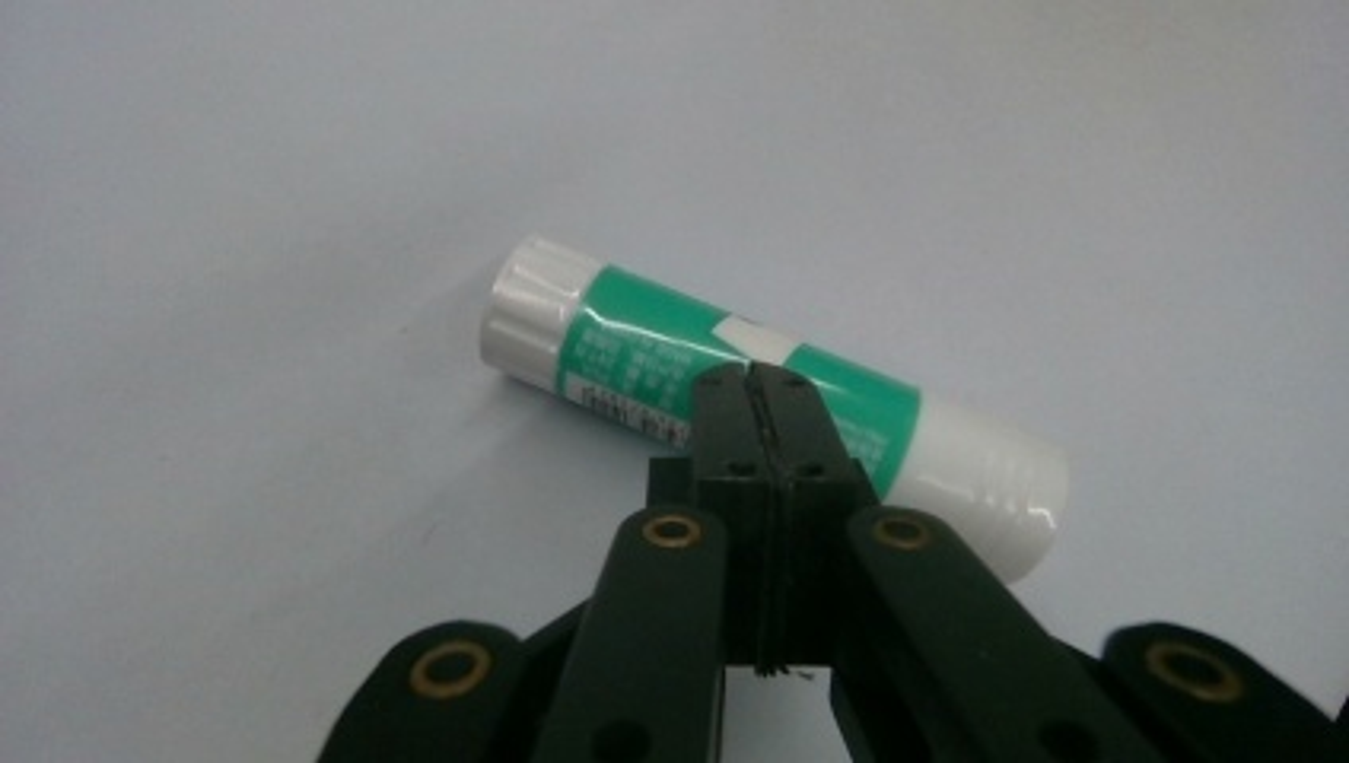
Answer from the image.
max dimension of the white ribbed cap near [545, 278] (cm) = 2.4
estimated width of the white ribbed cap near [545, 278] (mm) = 14
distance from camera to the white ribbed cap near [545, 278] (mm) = 117
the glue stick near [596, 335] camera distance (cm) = 11.4
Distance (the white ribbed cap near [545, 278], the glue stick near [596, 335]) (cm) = 1.3
